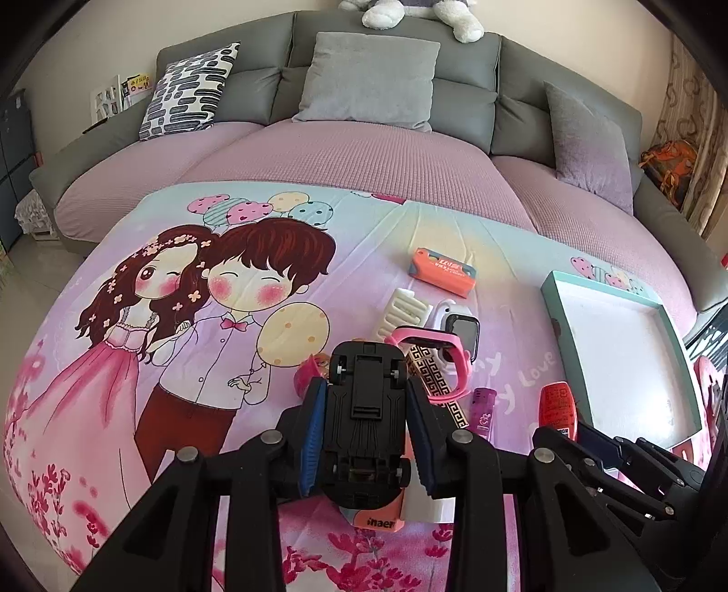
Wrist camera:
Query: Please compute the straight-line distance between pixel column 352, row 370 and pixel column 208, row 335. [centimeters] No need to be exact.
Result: 17 cm
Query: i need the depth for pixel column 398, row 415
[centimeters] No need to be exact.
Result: 11 cm
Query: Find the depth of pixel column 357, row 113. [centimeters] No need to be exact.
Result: 63 cm
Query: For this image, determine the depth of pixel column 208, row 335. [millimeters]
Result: 222 mm
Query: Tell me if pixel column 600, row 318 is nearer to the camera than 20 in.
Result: yes
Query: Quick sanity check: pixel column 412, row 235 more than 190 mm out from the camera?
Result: yes
